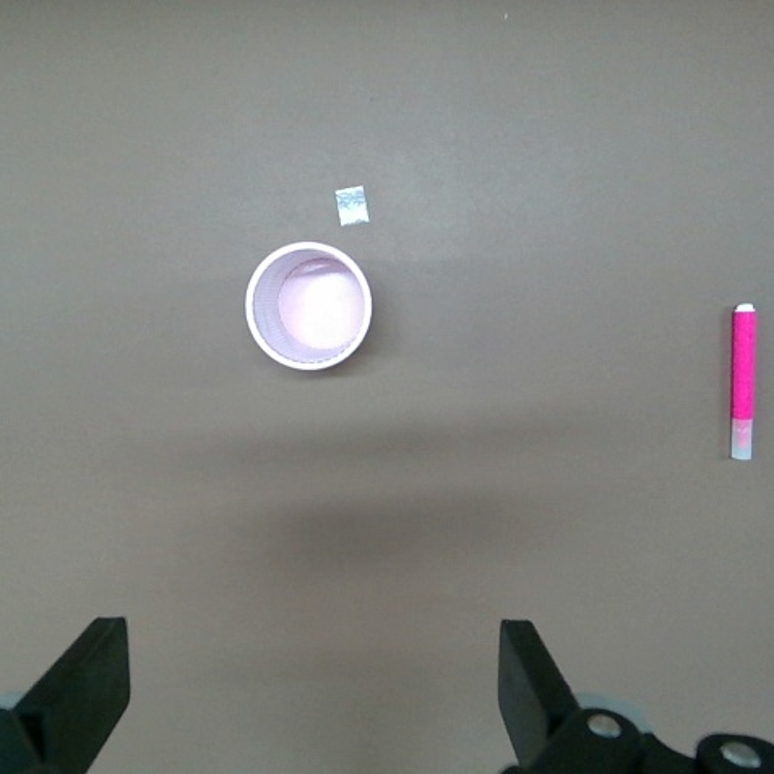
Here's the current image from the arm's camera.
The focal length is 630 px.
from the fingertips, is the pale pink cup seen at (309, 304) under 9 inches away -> nope
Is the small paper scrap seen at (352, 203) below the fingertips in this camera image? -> Nope.
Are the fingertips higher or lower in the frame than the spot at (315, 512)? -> In the frame, the fingertips appear lower than the spot at (315, 512).
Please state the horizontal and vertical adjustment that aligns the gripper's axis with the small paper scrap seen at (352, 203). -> Move the gripper 0.3 inches to the right and 7.5 inches up.
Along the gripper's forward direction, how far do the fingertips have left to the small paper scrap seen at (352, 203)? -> Estimated 14.9 inches.
